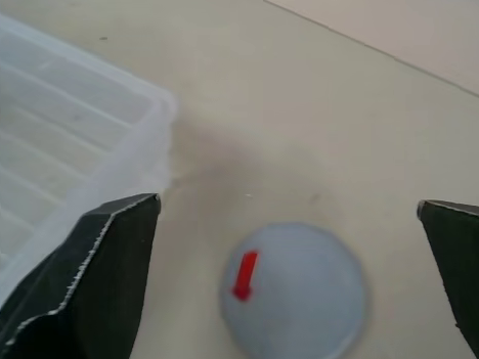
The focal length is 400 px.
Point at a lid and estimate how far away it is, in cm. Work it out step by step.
Pixel: (294, 295)
Edges: (245, 238), (341, 355)
Size in the image = sqrt((341 - 245)**2 + (355 - 238)**2) = 151 px
Physical size ~ 9.5 cm
Distance from the camera = focal length * physical size / size in the image = 400 * 9.5 / 151 = 25.2 cm
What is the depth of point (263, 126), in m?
0.341
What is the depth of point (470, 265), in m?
0.079
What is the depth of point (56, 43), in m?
0.265
